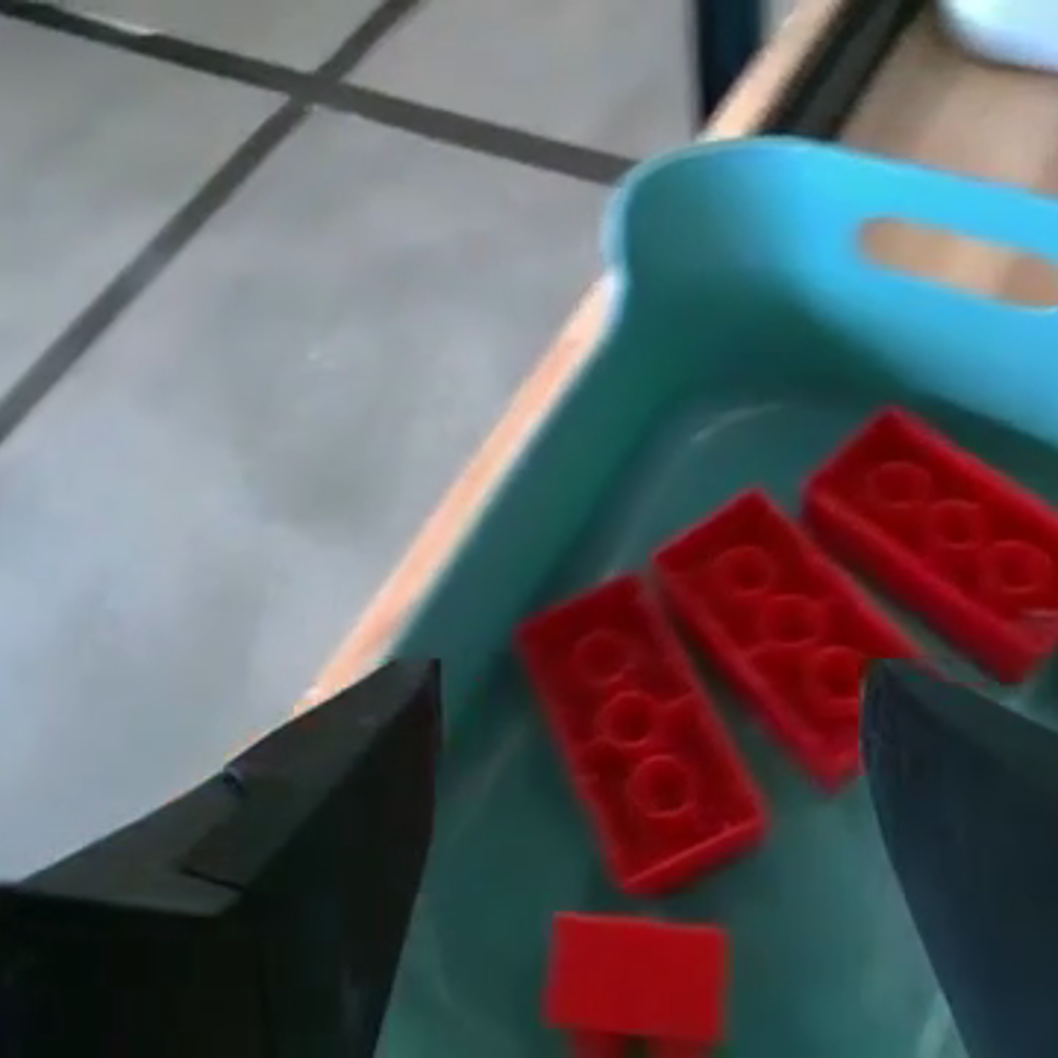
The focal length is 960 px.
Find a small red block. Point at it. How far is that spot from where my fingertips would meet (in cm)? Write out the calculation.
Where the fingertips would meet: at (671, 704), depth: about 11.0 cm
Small red block: at (636, 974), depth: about 17.0 cm
Forward = object depth - fingertip depth = 17.0 - 11.0 = 6.0 cm
Right of the fingertips: about -0.1 cm
Down from the fingertips: about 5.9 cm
Total distance = sqrt(forward^2 + right^2 + down^2) = sqrt(6.0^2 + (-0.1)^2 + 5.9^2) = 8.4 cm
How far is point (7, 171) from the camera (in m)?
1.803
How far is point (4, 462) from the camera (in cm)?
142.6
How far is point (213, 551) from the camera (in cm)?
127.9
